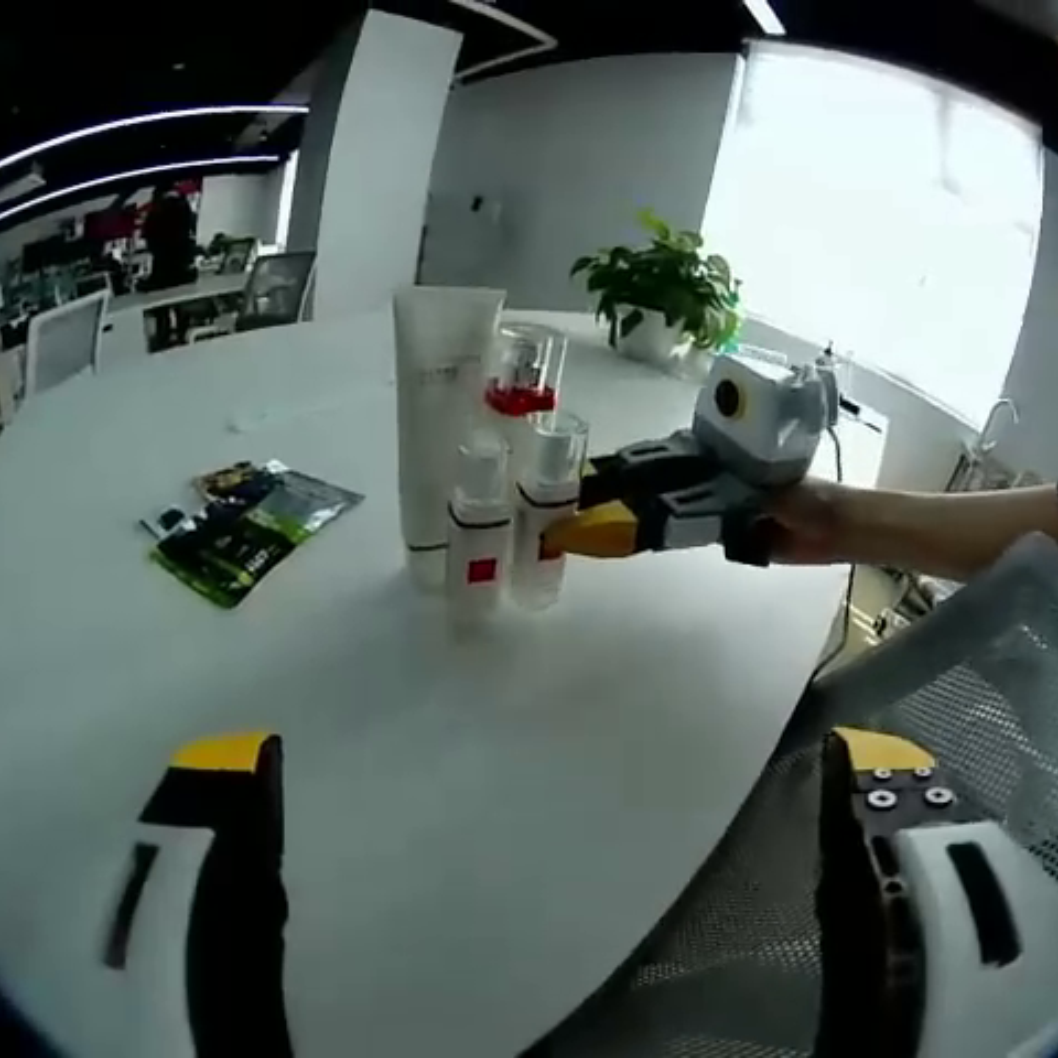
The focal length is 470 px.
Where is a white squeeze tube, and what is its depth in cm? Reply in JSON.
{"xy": [448, 325], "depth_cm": 21.5}
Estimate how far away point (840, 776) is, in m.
0.077
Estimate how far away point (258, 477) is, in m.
0.365
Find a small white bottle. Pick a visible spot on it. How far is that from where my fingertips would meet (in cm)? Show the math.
Where the fingertips would meet: at (548, 709), depth ≈ 12.4 cm
Small white bottle: at (556, 435), depth ≈ 22.6 cm
Ahead = object depth - fingertip depth = 22.6 - 12.4 = 10.2 cm
Right of the fingertips ≈ 0.2 cm
Down from the fingertips ≈ -9.7 cm
Total distance = sqrt(ahead^2 + right^2 + down^2) = sqrt(10.2^2 + 0.2^2 + (-9.7)^2) = 14.1 cm
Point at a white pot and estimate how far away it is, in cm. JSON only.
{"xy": [653, 342], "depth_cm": 98.3}
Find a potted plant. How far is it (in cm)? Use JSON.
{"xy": [664, 292], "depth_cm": 91.1}
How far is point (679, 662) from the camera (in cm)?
28.4
